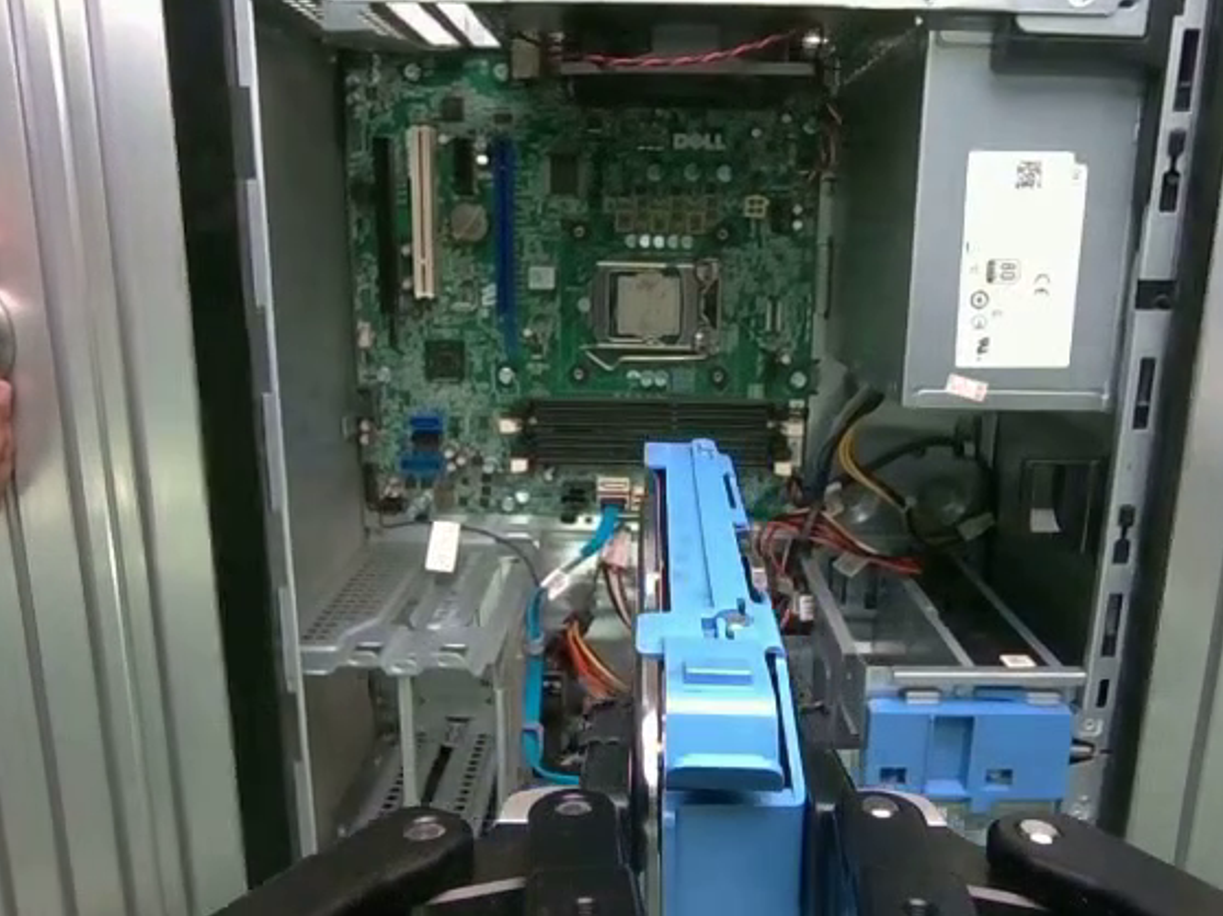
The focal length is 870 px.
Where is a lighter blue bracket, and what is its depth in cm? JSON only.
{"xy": [972, 739], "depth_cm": 34.1}
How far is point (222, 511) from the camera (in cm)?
32.0
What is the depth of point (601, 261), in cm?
45.4
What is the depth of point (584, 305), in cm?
45.7
